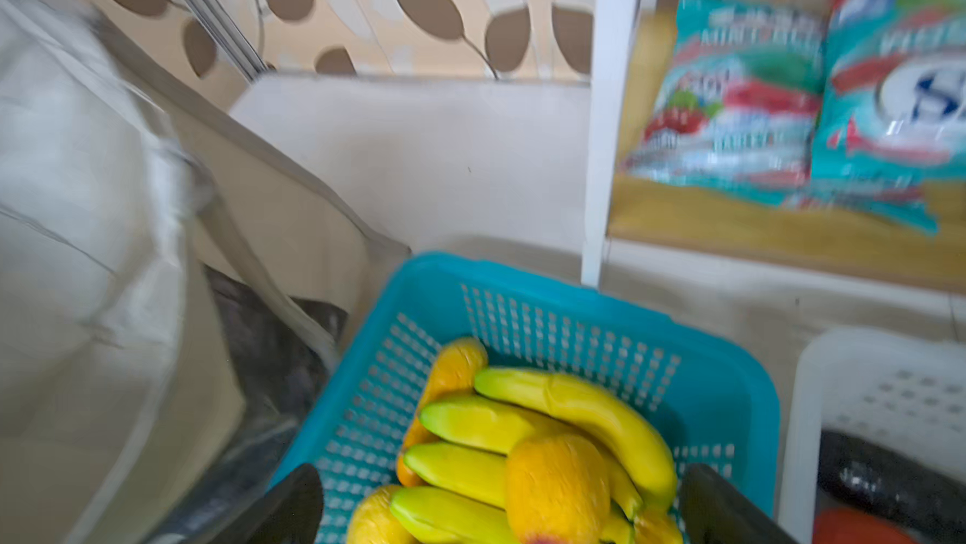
1. Will moving the gripper forward by 4 centimeters undershoot the yellow-orange fruit seen at column 555, row 490 at the fingertips?
yes
2. The location of the yellow-orange fruit seen at column 555, row 490: how do I move the blue basket seen at column 532, row 298 there, using the camera's left/right, up/down and forward/back? Report lengths in centimeters. No need to be exact.
right by 1 centimeter, down by 10 centimeters, back by 6 centimeters
